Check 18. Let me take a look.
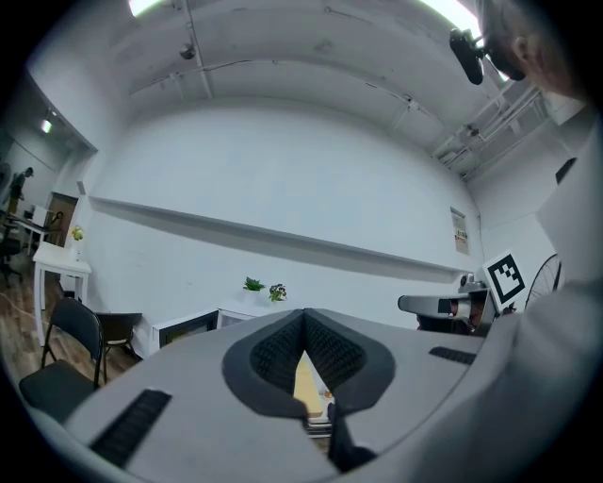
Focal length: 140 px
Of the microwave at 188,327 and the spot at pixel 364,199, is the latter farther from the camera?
Yes
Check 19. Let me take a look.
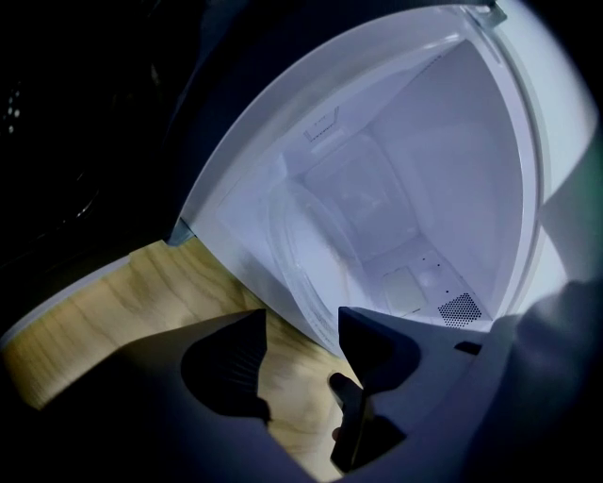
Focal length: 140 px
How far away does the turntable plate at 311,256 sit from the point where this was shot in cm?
Close to 16.0cm.
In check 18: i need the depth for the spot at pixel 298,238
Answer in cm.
Roughly 100.9cm from the viewpoint.
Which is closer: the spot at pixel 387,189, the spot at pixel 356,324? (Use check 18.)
The spot at pixel 356,324 is closest.
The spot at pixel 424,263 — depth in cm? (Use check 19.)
Around 23.7cm.
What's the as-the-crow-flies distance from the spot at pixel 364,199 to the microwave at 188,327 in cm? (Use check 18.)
Around 126.5cm, point to point.
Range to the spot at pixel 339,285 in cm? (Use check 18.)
Looks like 101.5cm.
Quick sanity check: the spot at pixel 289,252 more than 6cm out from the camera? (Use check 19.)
Yes
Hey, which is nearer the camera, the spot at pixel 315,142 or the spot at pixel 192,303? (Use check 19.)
The spot at pixel 192,303 is the nearer one.
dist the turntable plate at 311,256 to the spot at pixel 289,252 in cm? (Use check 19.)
They're about 3.8cm apart.
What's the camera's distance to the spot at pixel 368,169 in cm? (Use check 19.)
It's 26.5cm away.
